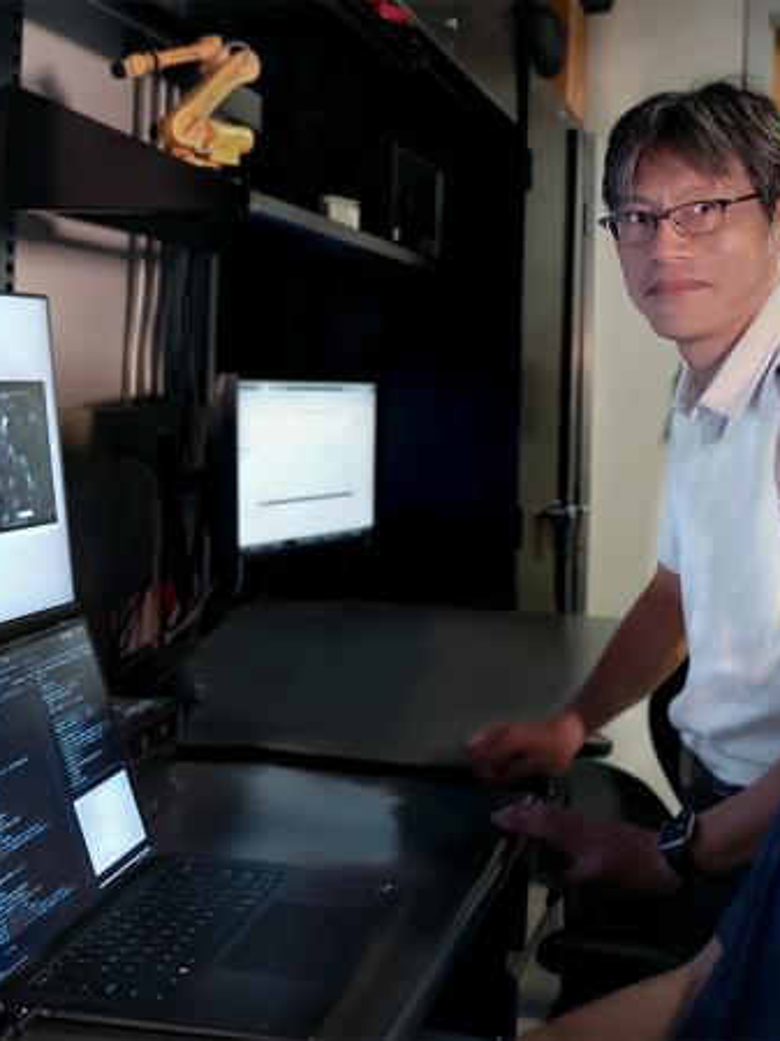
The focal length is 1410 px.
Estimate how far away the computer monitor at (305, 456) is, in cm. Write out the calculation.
Opposite edges: (305, 381), (305, 544)
True size ~ 26.6 cm
Size in the image = 544 - 381 = 163 px
Distance from the camera = focal length * true size / size in the image = 1410 * 26.6 / 163 = 230.1 cm
